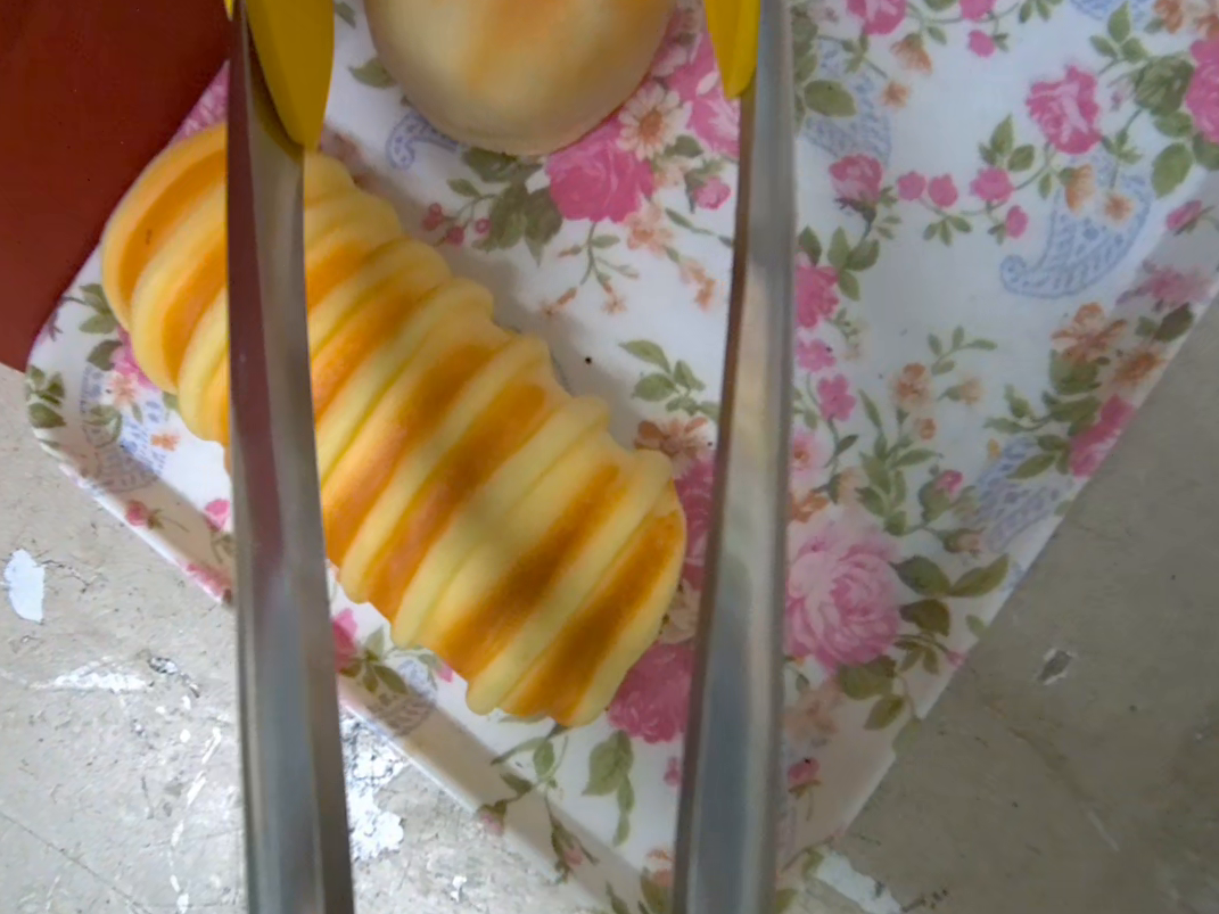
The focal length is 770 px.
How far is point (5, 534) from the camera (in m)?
0.200
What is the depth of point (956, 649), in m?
0.170
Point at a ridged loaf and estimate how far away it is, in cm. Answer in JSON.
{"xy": [450, 452], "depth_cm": 14.8}
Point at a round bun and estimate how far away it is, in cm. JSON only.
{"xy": [521, 2], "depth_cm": 14.9}
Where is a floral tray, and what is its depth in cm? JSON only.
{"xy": [1007, 239], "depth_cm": 18.3}
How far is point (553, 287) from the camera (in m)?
0.190
